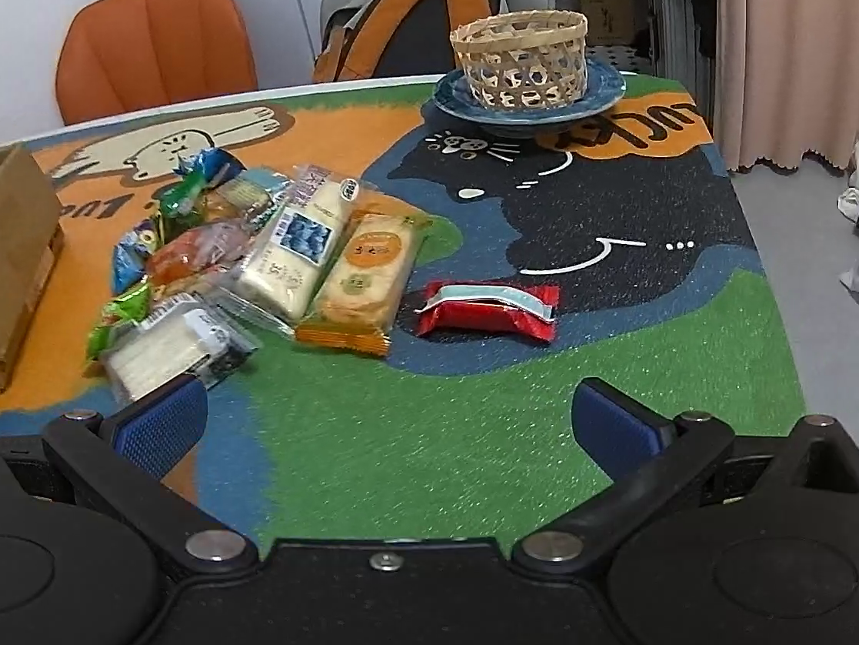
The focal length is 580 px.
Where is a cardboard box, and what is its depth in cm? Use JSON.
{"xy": [606, 0], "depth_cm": 250.7}
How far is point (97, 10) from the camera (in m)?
1.156
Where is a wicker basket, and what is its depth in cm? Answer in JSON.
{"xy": [516, 59], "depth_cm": 39.8}
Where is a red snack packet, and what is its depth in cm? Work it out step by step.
Position in the image: (486, 305)
Endpoints: (423, 306), (555, 313)
Size in pixels = √((555 − 423)² + (313 − 306)²) = 132 px
Physical size ≈ 6.5 cm
Depth = focal length × physical size ÷ size in pixels = 580 × 6.5 ÷ 132 = 28.6 cm
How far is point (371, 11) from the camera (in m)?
0.906
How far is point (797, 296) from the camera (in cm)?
111.7
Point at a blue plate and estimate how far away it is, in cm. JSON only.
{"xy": [606, 87], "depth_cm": 42.7}
